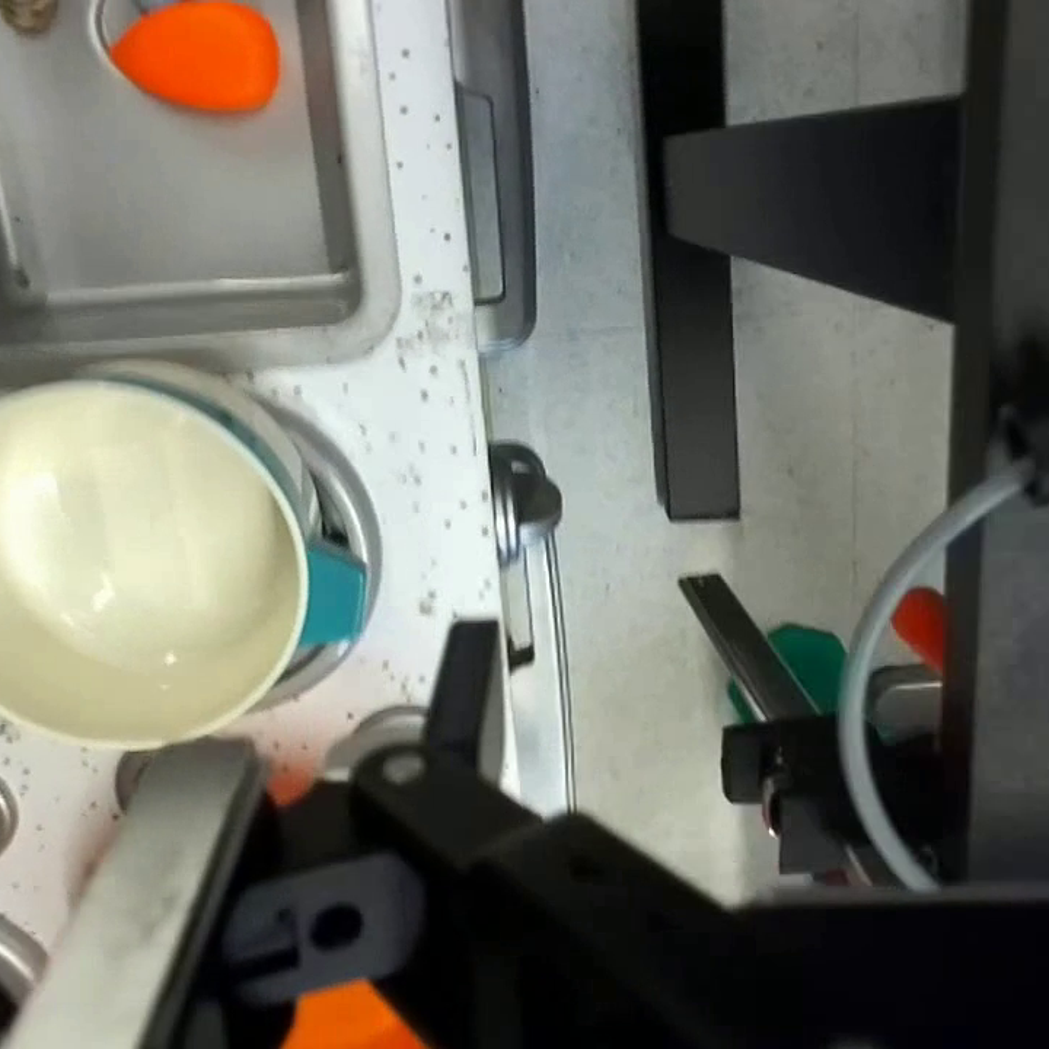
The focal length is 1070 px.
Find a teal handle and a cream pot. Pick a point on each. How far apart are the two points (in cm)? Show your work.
Teal handle: at (337, 595), depth ≈ 38.2 cm
Cream pot: at (98, 568), depth ≈ 37.7 cm
Difference across the image ≈ 8.4 cm
Depth difference = 38.2 - 37.7 = 0.5 cm
Straight-line distance = √(difference across the image² + depth difference²) = √(8.4² + 0.5²) = 8.4 cm
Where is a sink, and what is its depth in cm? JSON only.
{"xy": [152, 217], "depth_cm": 44.7}
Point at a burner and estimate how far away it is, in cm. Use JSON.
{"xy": [348, 487], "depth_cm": 40.8}
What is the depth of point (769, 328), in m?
0.974
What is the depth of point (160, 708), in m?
0.369
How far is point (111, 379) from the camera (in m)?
0.355
